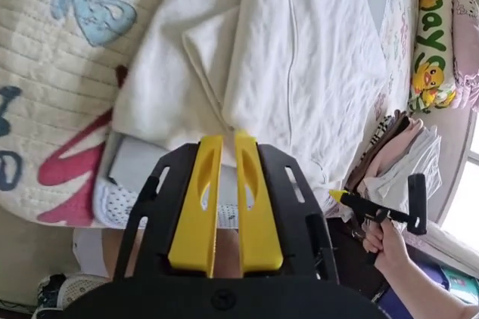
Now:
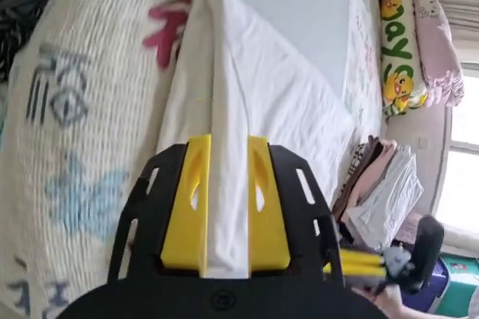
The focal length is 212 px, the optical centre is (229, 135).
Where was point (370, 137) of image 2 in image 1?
[397, 111]
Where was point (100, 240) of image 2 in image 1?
[81, 36]
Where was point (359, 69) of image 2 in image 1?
[394, 35]
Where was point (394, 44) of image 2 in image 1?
[429, 34]
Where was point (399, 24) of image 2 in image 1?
[437, 16]
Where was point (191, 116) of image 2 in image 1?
out of view
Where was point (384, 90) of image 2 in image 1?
[413, 79]
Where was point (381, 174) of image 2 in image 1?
[405, 150]
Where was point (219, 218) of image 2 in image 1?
[244, 53]
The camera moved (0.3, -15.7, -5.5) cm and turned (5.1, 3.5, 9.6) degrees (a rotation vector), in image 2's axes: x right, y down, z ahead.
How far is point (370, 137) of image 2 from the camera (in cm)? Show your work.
Same point in image 1: (397, 111)
Lens distortion: too large to triangulate
Depth ≈ 83.5 cm
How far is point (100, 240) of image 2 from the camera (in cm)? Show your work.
Same point in image 1: (81, 36)
Lens distortion: too large to triangulate
Depth ≈ 18.5 cm
